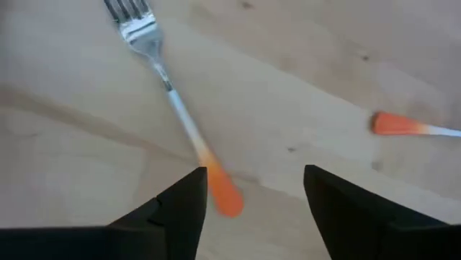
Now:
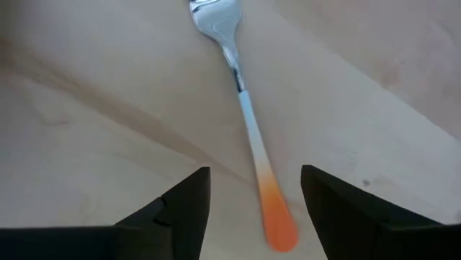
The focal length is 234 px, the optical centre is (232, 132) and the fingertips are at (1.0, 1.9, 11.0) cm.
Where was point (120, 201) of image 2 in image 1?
[86, 193]
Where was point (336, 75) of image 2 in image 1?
[245, 68]
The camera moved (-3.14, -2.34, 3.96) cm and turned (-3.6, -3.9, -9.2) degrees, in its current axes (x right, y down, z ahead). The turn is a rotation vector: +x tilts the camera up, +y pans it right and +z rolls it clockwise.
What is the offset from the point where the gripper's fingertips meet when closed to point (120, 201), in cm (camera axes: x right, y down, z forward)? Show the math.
In image 1: (86, 193)
Lens distortion: small
With the camera's turn undone = (86, 193) rotated by (3.6, 3.9, 9.2) degrees = (102, 154)
Parallax in y = 154 - 201 = -47 px
Pixels from centre = 154 - 132 = 22 px
Depth = (focal length · move down - pixels from centre · move ahead) / parallax = (234 · (-2.34) - 22 · 3.96) / (-47) = (-547.56 - 87.12) / (-47) = -634.68 / (-47) = 13.5 cm
Right of the camera = (x - centre x) · depth / focal length = (120 - 232) · 13.5 / 234 = -6.5 cm
Down from the camera = (y - centre y) · depth / focal length = (201 - 132) · 13.5 / 234 = 4.0 cm
Offset = (right, down, depth) - fingertips = (-6.5, 4.0, 13.5) - (1.0, 1.9, 11.0) = (-7.5, 2.1, 2.5) cm
If I closed now, would that point be between the fingertips? no
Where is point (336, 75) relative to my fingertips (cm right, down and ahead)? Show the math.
In image 1: (245, 68)
Lens distortion: small
With the camera's turn undone = (245, 68) rotated by (3.6, 3.9, 9.2) degrees = (273, 56)
Parallax in x = 273 - 336 = -63 px
Pixels from centre = 273 - 232 = 41 px
Depth = (focal length · move right - pixels from centre · move ahead) / parallax = (234 · (-3.14) - 41 · 3.96) / (-63) = (-734.76 - 162.36) / (-63) = -897.12 / (-63) = 14.2 cm
Right of the camera = (x - centre x) · depth / focal length = (336 - 232) · 14.2 / 234 = 6.3 cm
Down from the camera = (y - centre y) · depth / focal length = (75 - 132) · 14.2 / 234 = -3.5 cm
Offset = (right, down, depth) - fingertips = (6.3, -3.5, 14.2) - (1.0, 1.9, 11.0) = (5.3, -5.4, 3.2) cm
If I closed now, would that point be between the fingertips? no
